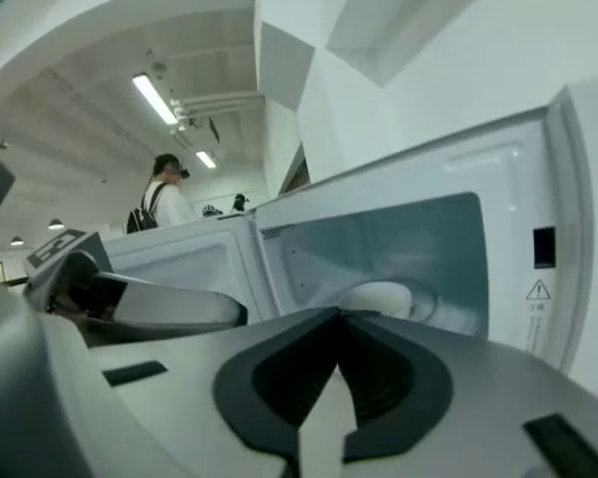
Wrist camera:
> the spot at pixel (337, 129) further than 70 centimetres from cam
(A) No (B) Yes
A
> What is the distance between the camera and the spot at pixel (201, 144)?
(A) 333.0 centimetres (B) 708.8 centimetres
A
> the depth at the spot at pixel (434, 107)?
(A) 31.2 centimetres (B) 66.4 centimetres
A
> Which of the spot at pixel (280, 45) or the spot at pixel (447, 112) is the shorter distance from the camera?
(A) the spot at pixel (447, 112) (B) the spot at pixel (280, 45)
A
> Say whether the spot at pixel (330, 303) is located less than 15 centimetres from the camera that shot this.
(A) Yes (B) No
B
